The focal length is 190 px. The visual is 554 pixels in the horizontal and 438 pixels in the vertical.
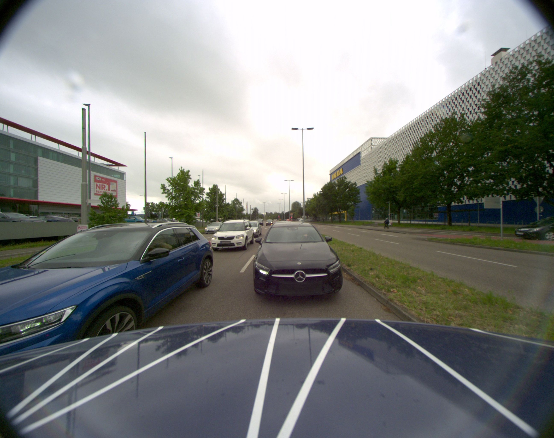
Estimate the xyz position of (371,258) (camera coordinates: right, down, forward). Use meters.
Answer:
(3.46, 1.37, 7.20)

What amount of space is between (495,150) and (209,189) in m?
47.5

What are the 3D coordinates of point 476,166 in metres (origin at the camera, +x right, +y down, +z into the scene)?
(20.96, -5.73, 20.50)

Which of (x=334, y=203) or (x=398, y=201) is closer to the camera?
(x=398, y=201)

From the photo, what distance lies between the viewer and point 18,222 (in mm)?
15819

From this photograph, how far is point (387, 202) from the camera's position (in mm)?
43109

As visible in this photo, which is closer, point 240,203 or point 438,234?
point 438,234

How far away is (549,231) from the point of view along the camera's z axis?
513 inches

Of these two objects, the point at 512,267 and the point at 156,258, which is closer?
the point at 156,258

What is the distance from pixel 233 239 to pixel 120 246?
20.4 feet

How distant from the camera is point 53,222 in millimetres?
18718

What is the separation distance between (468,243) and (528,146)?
13278 mm

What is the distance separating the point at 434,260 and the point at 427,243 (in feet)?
23.7

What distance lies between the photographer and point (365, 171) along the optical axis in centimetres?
7983

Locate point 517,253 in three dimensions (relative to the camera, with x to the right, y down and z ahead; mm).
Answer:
(11217, 1521, 9095)

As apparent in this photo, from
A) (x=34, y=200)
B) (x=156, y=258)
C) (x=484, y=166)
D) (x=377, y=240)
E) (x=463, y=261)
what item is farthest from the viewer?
(x=34, y=200)

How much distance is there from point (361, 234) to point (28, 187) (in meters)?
90.3

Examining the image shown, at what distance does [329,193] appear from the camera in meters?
61.0

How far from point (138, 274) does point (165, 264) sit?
592 millimetres

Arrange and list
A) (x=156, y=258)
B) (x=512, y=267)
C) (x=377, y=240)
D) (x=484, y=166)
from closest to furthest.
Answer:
(x=156, y=258) → (x=512, y=267) → (x=377, y=240) → (x=484, y=166)

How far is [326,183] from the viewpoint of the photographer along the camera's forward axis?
2874 inches

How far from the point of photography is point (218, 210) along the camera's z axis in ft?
149

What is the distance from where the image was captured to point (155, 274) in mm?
2858
